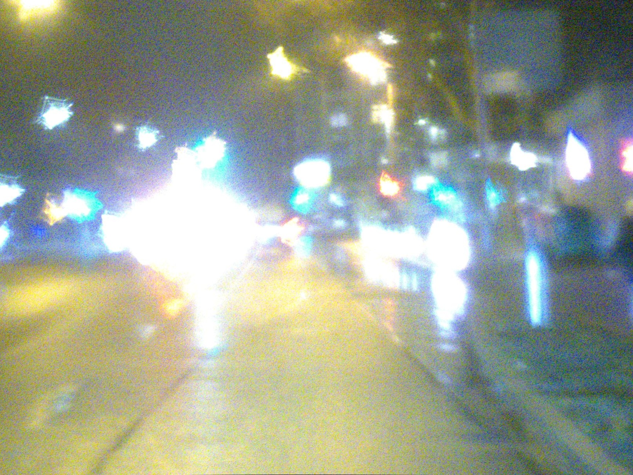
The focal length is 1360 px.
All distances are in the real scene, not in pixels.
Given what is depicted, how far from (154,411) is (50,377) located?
2017mm

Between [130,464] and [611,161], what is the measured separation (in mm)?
28004

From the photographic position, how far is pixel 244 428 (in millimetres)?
9545

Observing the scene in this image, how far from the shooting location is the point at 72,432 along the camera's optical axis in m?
9.37

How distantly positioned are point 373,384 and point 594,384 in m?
1.98

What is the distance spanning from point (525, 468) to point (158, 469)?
7.10 feet

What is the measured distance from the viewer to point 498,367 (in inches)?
508

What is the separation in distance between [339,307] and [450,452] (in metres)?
12.8

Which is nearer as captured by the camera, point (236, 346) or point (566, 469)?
point (566, 469)

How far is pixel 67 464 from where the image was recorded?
8.14 meters

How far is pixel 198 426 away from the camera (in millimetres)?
9527

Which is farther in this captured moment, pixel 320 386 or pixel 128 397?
pixel 320 386

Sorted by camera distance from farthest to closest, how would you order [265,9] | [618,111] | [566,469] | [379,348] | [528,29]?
[265,9], [618,111], [528,29], [379,348], [566,469]

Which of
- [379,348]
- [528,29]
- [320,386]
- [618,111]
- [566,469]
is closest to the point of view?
[566,469]

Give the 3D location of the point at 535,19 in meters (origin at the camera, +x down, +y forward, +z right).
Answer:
(-2.65, 16.67, 2.68)

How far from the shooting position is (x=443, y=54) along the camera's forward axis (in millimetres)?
43351

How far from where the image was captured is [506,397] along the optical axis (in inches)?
451

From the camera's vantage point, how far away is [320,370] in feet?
42.1

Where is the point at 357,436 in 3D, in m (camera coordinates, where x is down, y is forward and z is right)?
(1.35, 9.31, 0.28)

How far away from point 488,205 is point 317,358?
64.3 ft

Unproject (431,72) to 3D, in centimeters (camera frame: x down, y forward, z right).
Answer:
(-523, 4339, 367)

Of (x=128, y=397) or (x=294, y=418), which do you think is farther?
(x=128, y=397)

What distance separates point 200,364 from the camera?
1369cm
